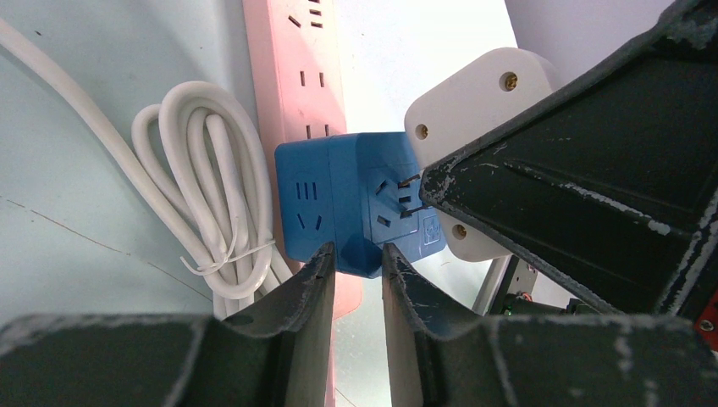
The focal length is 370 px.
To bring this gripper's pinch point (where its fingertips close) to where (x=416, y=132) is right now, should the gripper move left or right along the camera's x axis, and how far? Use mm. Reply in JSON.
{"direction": "right", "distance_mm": 22}

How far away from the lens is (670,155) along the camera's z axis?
0.081 meters

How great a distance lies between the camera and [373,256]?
0.150m

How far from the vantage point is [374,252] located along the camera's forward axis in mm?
149

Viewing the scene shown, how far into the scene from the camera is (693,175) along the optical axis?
0.258 feet

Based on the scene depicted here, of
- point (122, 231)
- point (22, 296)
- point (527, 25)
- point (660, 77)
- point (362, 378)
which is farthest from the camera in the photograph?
point (527, 25)

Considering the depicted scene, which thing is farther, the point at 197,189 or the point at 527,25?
the point at 527,25

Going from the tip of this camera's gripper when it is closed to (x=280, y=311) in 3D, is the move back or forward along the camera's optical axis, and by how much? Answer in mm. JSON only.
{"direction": "back", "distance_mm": 71}

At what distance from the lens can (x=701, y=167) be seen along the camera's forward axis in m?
0.077

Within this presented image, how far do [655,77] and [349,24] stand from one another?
8.17 inches

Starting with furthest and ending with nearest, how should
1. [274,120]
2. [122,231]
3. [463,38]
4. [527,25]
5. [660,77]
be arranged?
[527,25] → [463,38] → [274,120] → [122,231] → [660,77]

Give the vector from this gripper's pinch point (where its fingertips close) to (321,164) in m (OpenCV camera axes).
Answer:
(-0.016, -0.036, 0.006)

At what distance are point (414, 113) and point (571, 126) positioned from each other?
0.186ft

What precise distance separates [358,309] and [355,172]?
0.501ft

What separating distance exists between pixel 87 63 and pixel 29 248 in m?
0.077

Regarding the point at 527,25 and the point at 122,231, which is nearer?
the point at 122,231

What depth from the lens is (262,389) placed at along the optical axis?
51 millimetres

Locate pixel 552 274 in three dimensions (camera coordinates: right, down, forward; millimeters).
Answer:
(52, 19, 99)

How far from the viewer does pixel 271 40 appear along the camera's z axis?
178 mm

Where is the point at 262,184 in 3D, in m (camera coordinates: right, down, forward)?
(-0.048, -0.009, 0.175)

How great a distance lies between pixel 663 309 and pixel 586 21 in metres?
0.474

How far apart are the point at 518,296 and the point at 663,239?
15.32 inches

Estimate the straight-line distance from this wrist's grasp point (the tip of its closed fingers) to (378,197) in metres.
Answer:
0.023

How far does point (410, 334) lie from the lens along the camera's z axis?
6.2 centimetres

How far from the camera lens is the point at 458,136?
0.418 feet

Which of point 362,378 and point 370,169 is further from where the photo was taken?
point 362,378

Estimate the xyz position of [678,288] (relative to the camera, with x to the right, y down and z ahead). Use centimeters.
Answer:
(6.8, 1.8, 7.7)
